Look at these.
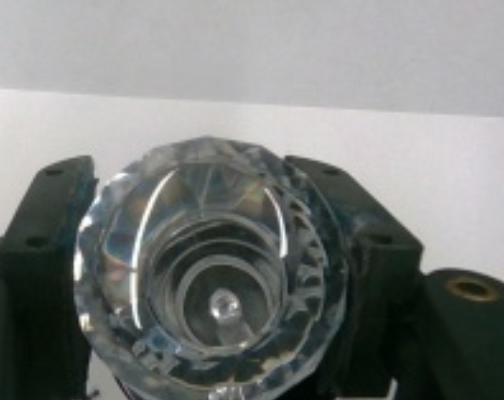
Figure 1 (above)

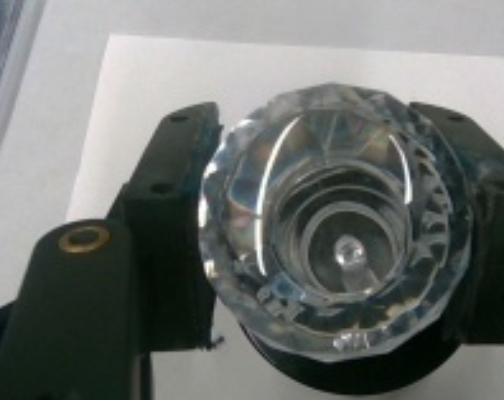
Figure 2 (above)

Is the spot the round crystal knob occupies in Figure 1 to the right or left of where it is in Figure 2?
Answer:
Left
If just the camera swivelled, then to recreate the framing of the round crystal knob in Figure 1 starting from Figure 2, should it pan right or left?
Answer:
Right
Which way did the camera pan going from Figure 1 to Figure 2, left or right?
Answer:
Left
